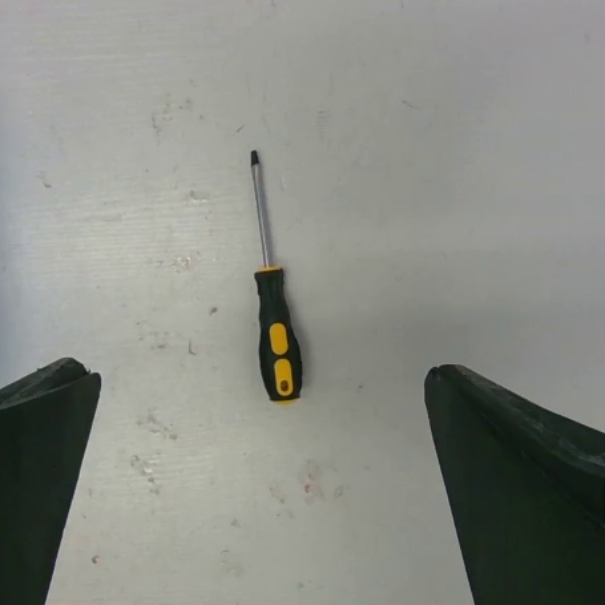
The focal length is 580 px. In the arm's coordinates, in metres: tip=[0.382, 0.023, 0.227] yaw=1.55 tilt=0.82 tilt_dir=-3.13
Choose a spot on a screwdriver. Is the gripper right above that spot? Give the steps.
Screwdriver: at (279, 353)
Going straight down, the gripper lands at: (272, 312)
Offset right in the picture ≈ 0.005 m
Offset up in the picture ≈ -0.024 m
Picture right, in the arm's axes = (cos(yaw), sin(yaw)) = (cos(1.55), sin(1.55)) = (0.021, 1.000)
Picture up, in the arm's axes = (-sin(yaw), cos(yaw)) = (-1.000, 0.021)
Move = offset right × picture right + offset up × picture up = 0.005 × (0.021, 1.000) + (-0.024) × (-1.000, 0.021) = (0.024, 0.004) m
Goal = tip + move = (0.382, 0.023) + (0.024, 0.004) = (0.406, 0.027) m
Length of the move = √(0.024² + 0.004²) = 0.024 m
Lined up (within 0.02 m)? 0.024 ≥ 0.02, so no
